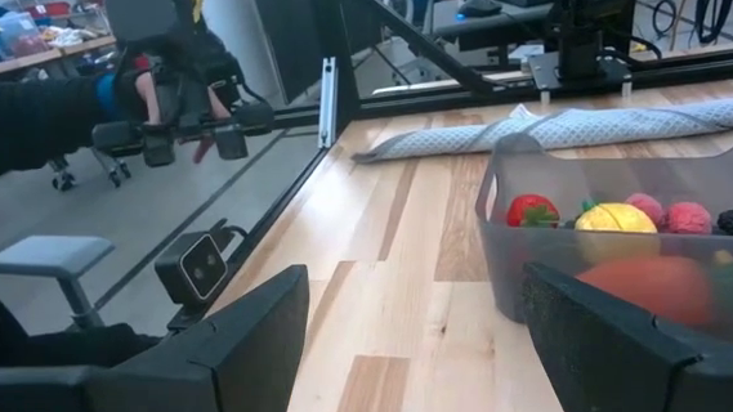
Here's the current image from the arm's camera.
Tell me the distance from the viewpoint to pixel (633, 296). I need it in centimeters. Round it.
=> The camera is 22 cm from pixel (633, 296).
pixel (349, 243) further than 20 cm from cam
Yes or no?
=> yes
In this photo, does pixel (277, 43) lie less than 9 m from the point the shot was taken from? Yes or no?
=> yes
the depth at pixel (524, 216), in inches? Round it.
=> Close to 12 in.
